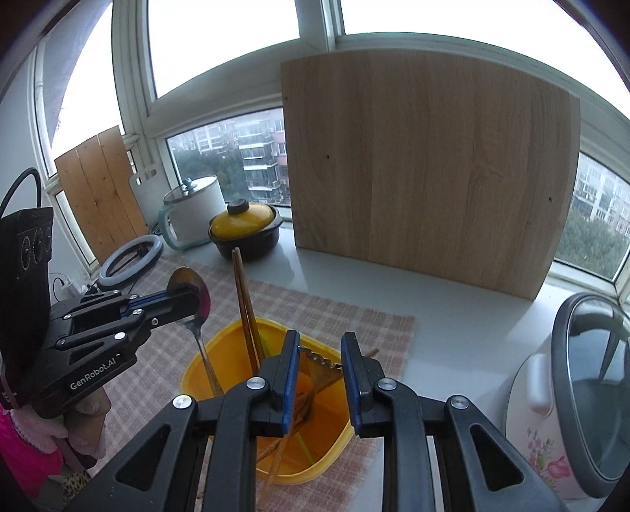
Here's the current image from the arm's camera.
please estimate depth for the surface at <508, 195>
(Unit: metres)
Somewhere near 0.288 m.

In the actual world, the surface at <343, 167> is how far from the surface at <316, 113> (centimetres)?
It comes to 11.3 cm.

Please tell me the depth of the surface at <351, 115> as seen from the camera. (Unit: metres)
The surface at <351, 115> sits about 0.341 m away.

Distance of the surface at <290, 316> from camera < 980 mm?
Yes

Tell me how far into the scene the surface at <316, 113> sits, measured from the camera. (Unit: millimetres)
362 mm or so.

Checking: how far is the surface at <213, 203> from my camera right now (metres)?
Maybe 0.580 m.

